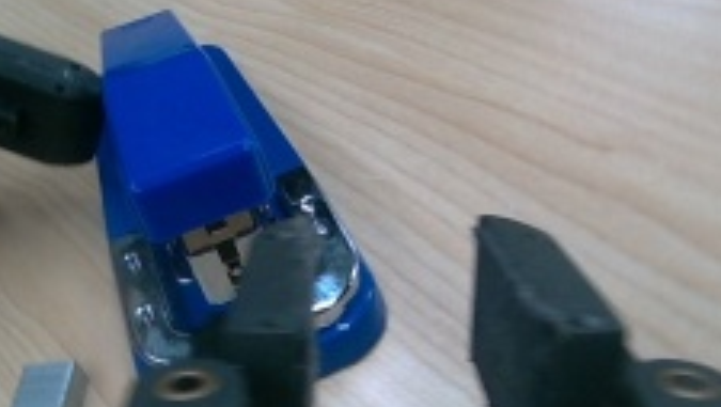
Estimate the distance that separates the spot at (588,88) and the spot at (116,302). Give it in centimetres. Number only.
=> 14.8
I'm checking: the spot at (49,97) further than 8 centimetres from the camera?
=> Yep.
Tell me the depth offset from the spot at (684,354) to the spot at (588,88). Give it in centimetres. Number only.
=> 6.7
Tell me how far into the scene the spot at (620,251) sits, measured from the camera. Give it in centimetres. Number only.
=> 16.6
What's the front-to-back distance from the spot at (24,91) to the spot at (11,17), relative to the camera, in centimetres? Number only.
=> 12.9
